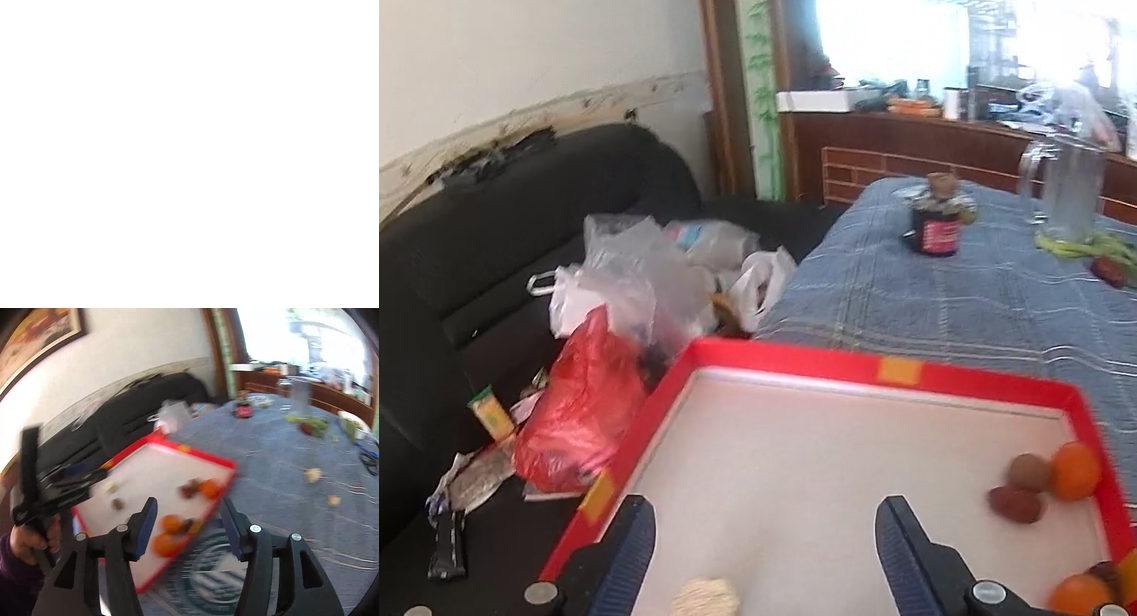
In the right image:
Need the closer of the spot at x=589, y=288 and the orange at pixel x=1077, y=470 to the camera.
The nearer one is the orange at pixel x=1077, y=470.
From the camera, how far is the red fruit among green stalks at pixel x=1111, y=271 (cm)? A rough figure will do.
Maybe 40 cm.
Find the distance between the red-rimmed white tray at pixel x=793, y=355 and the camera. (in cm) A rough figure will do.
About 28 cm from the camera.
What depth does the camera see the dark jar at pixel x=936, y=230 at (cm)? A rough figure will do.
Its depth is about 46 cm.
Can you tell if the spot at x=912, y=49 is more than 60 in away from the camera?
No.
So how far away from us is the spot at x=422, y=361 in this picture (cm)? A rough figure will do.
About 68 cm.
